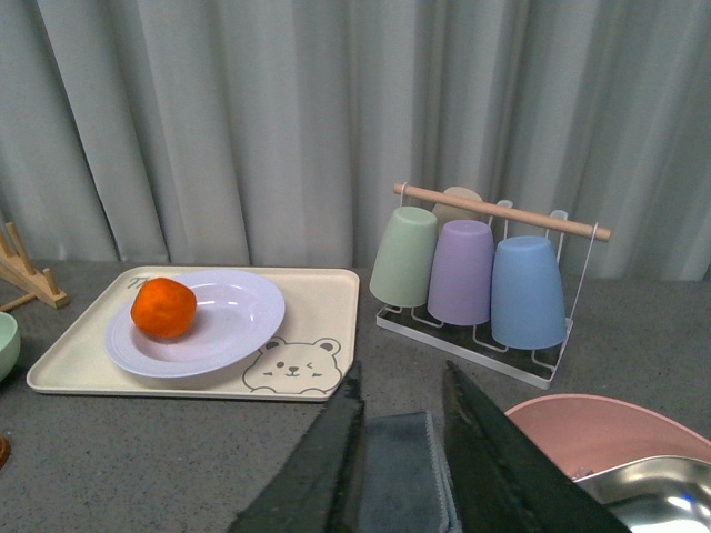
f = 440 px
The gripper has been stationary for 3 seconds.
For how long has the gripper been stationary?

3 seconds.

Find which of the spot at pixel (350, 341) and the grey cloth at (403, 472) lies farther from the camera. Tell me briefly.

the spot at pixel (350, 341)

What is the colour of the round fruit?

Bright orange.

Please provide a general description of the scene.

The photograph shows a dark grey tabletop in front of a pale grey curtain. On the left, a plate holding a piece of fruit rests on a tray, while pastel cups hang upside down on a rack to the right. A folded cloth lies between the dark gripper fingers in the foreground, with a pink bowl-like vessel and a shiny metal one at the lower right.

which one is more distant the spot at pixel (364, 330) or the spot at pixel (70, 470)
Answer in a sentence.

The spot at pixel (364, 330) is more distant.

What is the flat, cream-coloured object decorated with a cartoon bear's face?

It is a rectangular serving tray.

